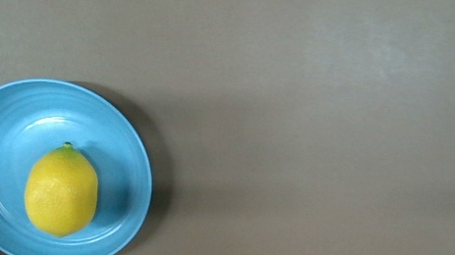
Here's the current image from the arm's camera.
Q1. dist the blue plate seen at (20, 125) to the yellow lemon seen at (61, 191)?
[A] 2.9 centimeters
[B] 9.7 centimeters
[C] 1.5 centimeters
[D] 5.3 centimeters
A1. [B]

